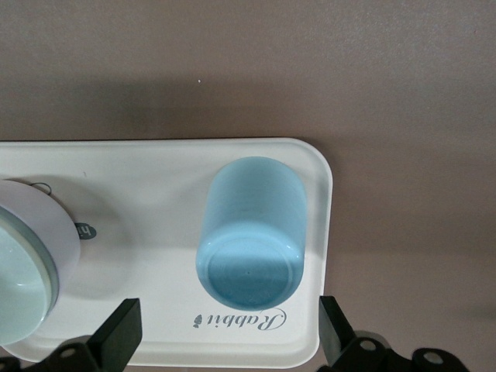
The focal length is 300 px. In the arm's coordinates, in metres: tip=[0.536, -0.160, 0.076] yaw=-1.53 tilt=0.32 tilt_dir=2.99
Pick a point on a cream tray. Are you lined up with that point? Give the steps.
Cream tray: pixel (155, 170)
Spot straight below the gripper: (243, 227)
Offset right in the picture ≈ -0.065 m
Offset up in the picture ≈ 0.048 m
Picture right, in the arm's axes = (cos(yaw), sin(yaw)) = (cos(-1.53), sin(-1.53)) = (0.041, -0.999)
Picture up, in the arm's axes = (-sin(yaw), cos(yaw)) = (0.999, 0.041)
Move = offset right × picture right + offset up × picture up = -0.065 × (0.041, -0.999) + 0.048 × (0.999, 0.041) = (0.045, 0.067) m
Target = tip + move = (0.536, -0.160) + (0.045, 0.067) = (0.581, -0.093) m
Length of the move = √(0.045² + 0.067²) = 0.081 m
Lined up (within 0.02 m)? 0.081 ≥ 0.02, so no
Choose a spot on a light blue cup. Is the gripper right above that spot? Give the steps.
Light blue cup: pixel (253, 232)
Spot straight below the gripper: (243, 227)
Offset right in the picture ≈ 0.013 m
Offset up in the picture ≈ 0.049 m
Picture right, in the arm's axes = (cos(yaw), sin(yaw)) = (cos(-1.53), sin(-1.53)) = (0.041, -0.999)
Picture up, in the arm's axes = (-sin(yaw), cos(yaw)) = (0.999, 0.041)
Move = offset right × picture right + offset up × picture up = 0.013 × (0.041, -0.999) + 0.049 × (0.999, 0.041) = (0.049, -0.011) m
Target = tip + move = (0.536, -0.160) + (0.049, -0.011) = (0.585, -0.171) m
Length of the move = √(0.049² + (-0.011)²) = 0.050 m
Lined up (within 0.02 m)? 0.050 ≥ 0.02, so no
